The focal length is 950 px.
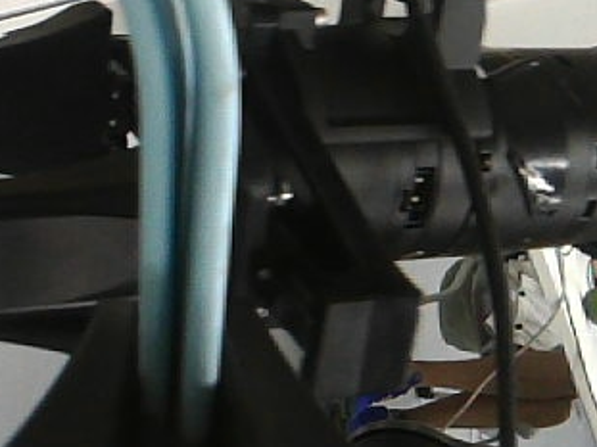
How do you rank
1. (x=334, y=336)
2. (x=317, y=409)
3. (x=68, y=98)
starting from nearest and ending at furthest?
1. (x=317, y=409)
2. (x=334, y=336)
3. (x=68, y=98)

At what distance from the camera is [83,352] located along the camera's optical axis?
9.5cm

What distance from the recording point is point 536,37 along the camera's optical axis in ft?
3.970

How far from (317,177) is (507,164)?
73 millimetres

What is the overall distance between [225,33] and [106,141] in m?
0.165

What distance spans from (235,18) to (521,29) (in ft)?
3.413

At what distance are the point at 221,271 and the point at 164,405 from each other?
17 mm

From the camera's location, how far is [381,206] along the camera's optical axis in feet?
0.776

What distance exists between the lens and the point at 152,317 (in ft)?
0.323

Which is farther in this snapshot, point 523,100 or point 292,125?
point 523,100

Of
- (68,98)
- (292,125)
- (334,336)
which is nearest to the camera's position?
(334,336)

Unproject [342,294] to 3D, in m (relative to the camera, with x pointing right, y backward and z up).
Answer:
(0.008, -0.183, -0.013)

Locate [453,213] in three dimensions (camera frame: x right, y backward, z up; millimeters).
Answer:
(39, -246, 3)

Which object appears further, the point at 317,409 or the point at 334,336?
the point at 334,336

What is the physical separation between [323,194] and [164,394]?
0.339 feet

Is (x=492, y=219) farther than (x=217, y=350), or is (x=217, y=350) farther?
(x=492, y=219)

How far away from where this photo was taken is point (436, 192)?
243mm

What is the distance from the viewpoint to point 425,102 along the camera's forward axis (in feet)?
0.787

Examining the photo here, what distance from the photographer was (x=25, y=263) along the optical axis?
0.186 meters

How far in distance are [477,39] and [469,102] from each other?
0.053ft

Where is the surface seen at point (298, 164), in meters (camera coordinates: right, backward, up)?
(0.000, -0.207, 0.013)

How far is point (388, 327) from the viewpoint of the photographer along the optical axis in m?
0.187

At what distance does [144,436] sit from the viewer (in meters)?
0.082
